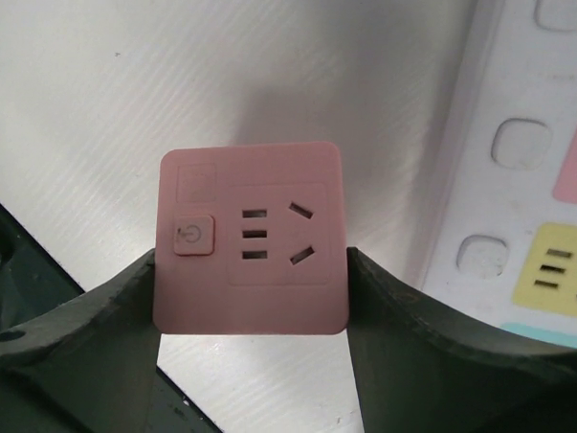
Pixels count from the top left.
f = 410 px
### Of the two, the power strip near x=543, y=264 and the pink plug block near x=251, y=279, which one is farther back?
the power strip

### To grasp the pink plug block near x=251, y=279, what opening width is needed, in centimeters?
around 5.7 cm

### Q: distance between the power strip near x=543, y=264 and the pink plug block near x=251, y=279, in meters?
around 0.105 m

